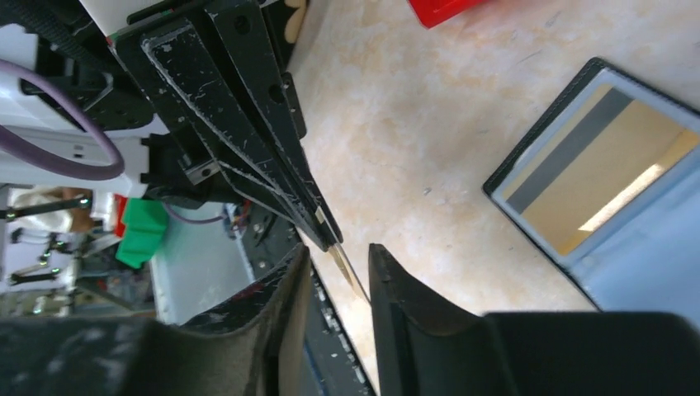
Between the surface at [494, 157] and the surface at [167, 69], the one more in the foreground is the surface at [167, 69].
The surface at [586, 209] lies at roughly 198 millimetres from the camera.
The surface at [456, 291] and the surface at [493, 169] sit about 96 millimetres from each other.
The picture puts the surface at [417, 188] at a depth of 306 millimetres.
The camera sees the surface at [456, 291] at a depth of 272 millimetres.
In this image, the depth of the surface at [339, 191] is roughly 386 millimetres.
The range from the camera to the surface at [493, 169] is 254 millimetres.
